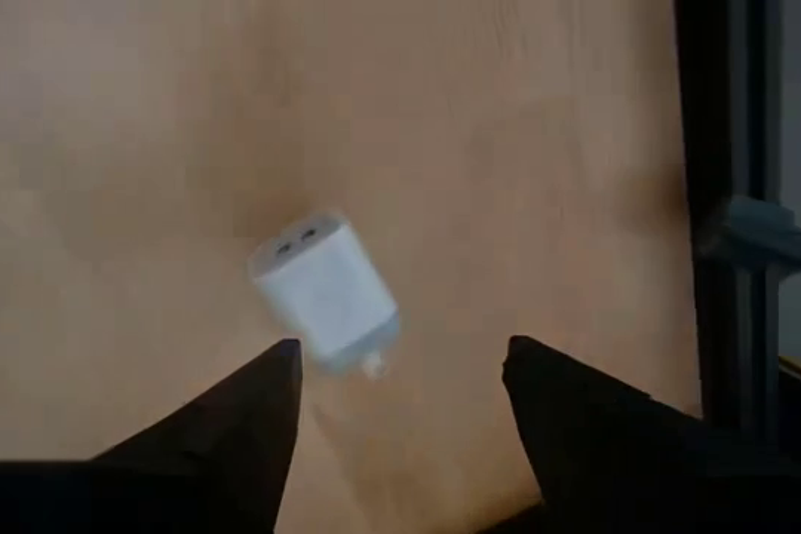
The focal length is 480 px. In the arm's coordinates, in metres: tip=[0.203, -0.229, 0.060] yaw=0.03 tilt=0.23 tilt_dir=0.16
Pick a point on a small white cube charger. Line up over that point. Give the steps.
Small white cube charger: pixel (324, 291)
Where the gripper would land: (368, 300)
Error right in the picture ~ -0.013 m
Error up in the picture ~ 0.004 m
Picture right, in the arm's axes = (cos(yaw), sin(yaw)) = (cos(0.03), sin(0.03)) = (1.000, 0.030)
Picture up, in the arm's axes = (-sin(yaw), cos(yaw)) = (-0.030, 1.000)
Move = error right * picture right + error up * picture up = -0.013 * (1.000, 0.030) + 0.004 * (-0.030, 1.000) = (-0.013, 0.004) m
Goal = tip + move = (0.203, -0.229) + (-0.013, 0.004) = (0.190, -0.225) m
Length of the move = sqrt((-0.013)**2 + 0.004**2) = 0.014 m
Lined up to begin with (within 0.02 m)? 0.014 < 0.02, so yes
